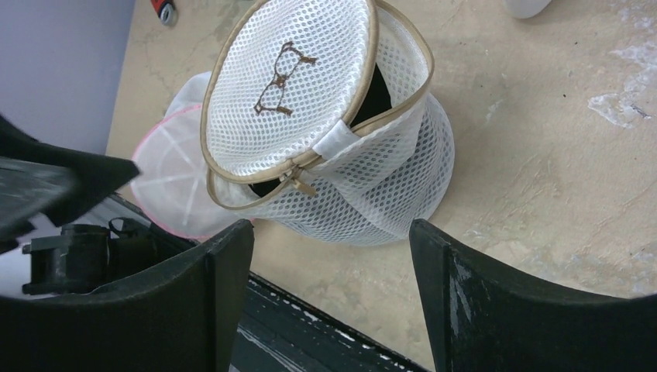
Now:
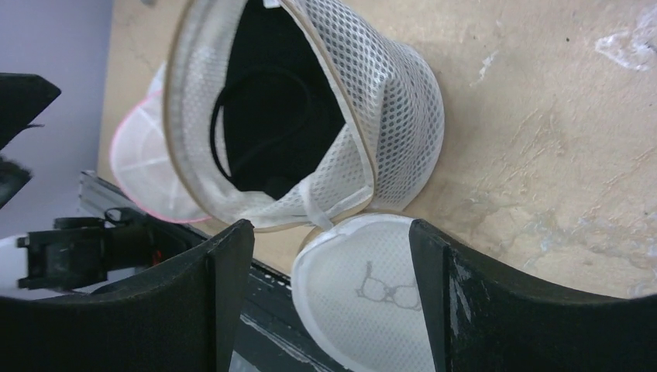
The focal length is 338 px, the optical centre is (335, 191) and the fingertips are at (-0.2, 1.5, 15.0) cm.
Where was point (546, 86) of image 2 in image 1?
[545, 134]
